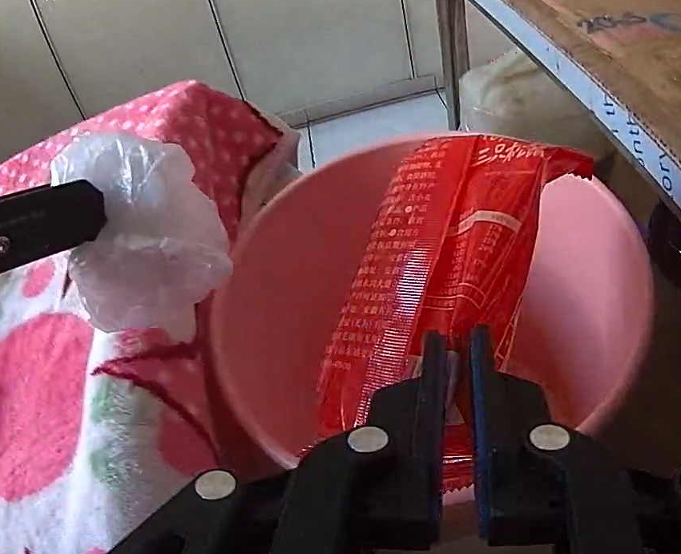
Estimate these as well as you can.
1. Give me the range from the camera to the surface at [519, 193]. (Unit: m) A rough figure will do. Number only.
0.14
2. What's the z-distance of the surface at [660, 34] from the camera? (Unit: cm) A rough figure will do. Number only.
21
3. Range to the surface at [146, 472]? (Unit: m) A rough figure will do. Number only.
0.17
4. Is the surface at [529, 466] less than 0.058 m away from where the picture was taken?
No
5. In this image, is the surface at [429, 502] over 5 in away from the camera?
No
